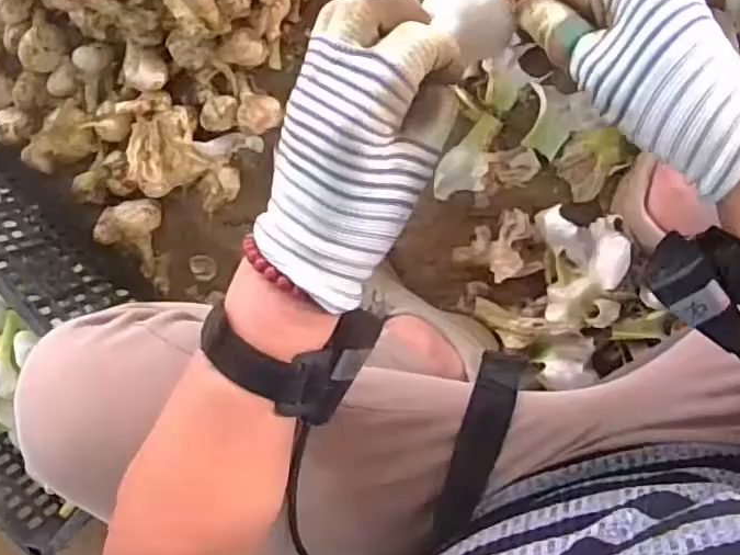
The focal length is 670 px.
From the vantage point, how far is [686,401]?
15.22 inches

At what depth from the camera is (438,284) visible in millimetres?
733

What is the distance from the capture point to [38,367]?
14.64 inches

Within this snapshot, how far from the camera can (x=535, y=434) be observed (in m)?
0.424

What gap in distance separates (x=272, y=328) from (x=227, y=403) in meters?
0.045

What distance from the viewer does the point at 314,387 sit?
0.332 metres

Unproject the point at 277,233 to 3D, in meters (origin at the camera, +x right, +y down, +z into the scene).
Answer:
(-0.043, -0.020, 0.312)

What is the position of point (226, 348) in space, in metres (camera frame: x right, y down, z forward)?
(-0.069, 0.035, 0.320)

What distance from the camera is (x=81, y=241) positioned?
0.806 metres

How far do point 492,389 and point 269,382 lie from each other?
0.654 ft

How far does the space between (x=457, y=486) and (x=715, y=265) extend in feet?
0.694

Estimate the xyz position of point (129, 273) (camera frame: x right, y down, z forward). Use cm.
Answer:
(-30.0, 0.2, 80.8)

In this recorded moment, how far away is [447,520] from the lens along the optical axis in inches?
15.97

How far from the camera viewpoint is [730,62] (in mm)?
251

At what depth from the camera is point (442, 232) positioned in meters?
0.718
